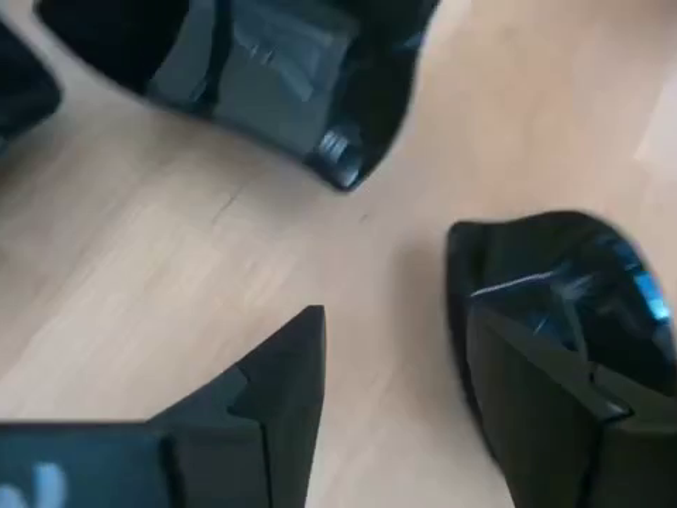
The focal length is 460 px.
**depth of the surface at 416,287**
~0.163 m

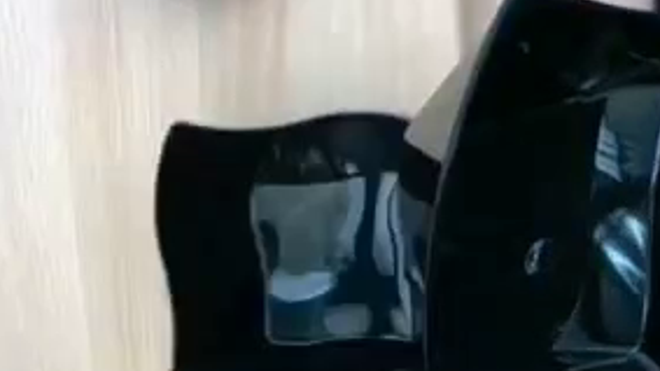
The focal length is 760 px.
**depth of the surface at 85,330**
~0.294 m

